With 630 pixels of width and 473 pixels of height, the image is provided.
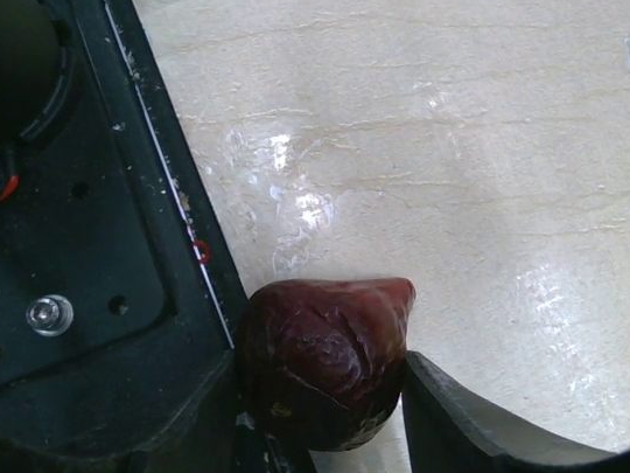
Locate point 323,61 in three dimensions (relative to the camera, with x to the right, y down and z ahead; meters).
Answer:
(0.003, -0.067, 0.195)

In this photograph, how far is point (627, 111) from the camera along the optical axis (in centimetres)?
19.4

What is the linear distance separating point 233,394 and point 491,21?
172mm

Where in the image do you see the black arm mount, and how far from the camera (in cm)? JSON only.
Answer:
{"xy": [35, 244], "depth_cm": 16.7}

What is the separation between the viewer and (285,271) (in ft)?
0.584

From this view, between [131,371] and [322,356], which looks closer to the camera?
[322,356]

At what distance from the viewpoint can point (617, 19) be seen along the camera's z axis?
0.202 metres

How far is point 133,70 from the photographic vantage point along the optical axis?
0.189m

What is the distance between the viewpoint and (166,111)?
0.187 m

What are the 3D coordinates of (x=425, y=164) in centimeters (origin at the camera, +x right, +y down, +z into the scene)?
(4.1, -2.7, 18.7)

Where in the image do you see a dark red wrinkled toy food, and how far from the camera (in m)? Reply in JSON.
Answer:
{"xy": [327, 343], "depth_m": 0.126}

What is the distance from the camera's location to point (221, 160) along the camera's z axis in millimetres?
186

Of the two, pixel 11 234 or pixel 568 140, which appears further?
pixel 568 140

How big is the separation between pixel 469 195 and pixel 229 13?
116 millimetres

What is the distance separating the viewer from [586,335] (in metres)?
0.176

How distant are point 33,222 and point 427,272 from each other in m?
0.135

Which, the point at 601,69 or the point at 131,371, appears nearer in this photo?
the point at 131,371

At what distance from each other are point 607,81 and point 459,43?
0.061 metres

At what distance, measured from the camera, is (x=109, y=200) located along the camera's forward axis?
6.75 inches
